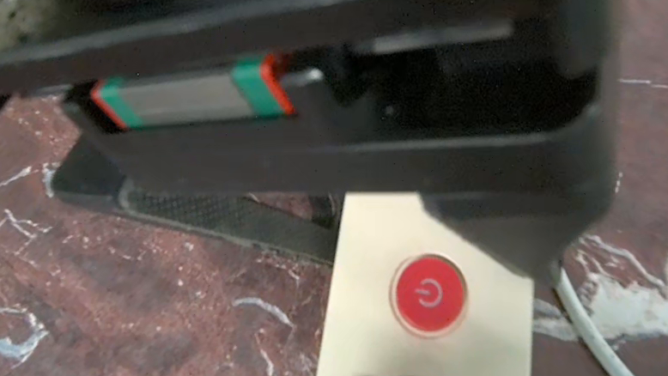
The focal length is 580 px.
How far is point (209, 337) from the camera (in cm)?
16.0
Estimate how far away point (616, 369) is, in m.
0.150
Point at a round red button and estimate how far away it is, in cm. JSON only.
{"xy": [427, 295], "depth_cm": 12.2}
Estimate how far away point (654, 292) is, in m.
0.161
